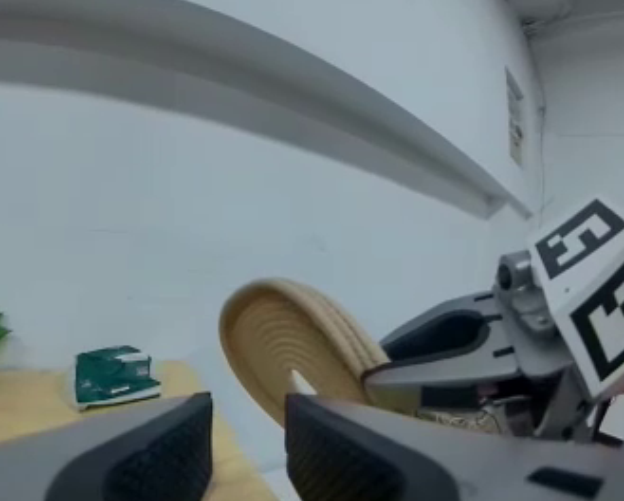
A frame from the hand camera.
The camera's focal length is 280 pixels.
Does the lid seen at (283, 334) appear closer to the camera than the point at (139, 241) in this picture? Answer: yes
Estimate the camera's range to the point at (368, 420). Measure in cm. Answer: 8.3 cm
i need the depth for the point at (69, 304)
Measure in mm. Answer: 458 mm
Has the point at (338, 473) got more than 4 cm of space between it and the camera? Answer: yes
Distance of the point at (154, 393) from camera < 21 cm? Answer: no
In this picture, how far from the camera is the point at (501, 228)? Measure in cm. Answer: 196.0 cm
